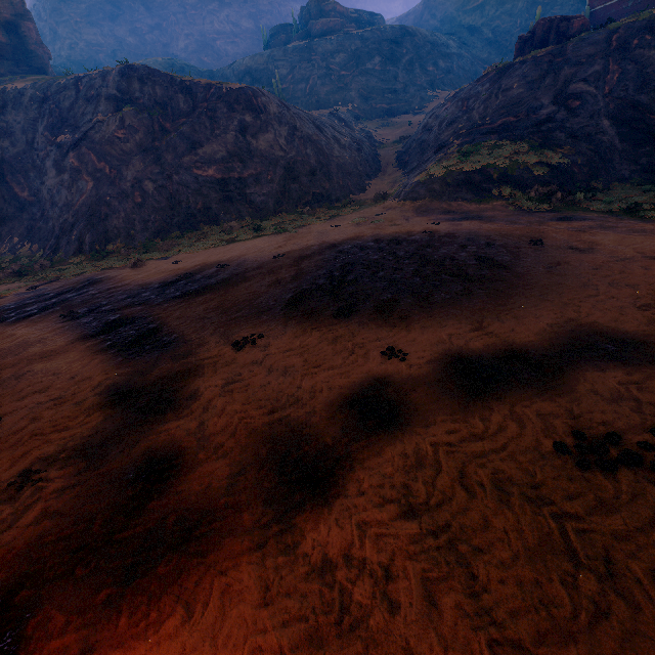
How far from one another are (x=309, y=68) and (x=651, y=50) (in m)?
45.6

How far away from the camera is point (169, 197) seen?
75.9ft

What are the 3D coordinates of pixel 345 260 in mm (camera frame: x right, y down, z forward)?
(699, -2618, 12789)

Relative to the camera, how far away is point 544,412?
181 inches

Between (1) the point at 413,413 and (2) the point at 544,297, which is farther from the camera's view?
(2) the point at 544,297

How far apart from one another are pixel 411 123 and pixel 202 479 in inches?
1843

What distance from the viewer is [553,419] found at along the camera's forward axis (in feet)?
14.8

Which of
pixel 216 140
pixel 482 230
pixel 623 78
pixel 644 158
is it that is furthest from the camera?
pixel 216 140

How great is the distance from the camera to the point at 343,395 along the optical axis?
5.50 meters

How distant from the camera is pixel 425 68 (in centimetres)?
4934

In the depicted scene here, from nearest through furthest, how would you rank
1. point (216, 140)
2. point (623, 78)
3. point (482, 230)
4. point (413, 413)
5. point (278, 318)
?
point (413, 413)
point (278, 318)
point (482, 230)
point (623, 78)
point (216, 140)

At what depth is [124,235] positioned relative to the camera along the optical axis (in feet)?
71.8

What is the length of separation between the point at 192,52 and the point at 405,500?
91.2m

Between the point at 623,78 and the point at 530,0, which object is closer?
the point at 623,78

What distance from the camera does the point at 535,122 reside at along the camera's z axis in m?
20.2

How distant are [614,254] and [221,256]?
50.4 ft

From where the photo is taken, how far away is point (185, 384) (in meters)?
6.76

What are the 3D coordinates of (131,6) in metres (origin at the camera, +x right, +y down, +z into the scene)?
(-40.73, -66.68, 68.06)

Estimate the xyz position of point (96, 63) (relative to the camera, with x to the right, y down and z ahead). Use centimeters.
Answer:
(-4541, -5185, 6444)

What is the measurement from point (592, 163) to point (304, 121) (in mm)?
22428

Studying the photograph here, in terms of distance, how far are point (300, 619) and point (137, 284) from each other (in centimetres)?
1437

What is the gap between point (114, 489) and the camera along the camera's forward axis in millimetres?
4637

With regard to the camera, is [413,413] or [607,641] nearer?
[607,641]
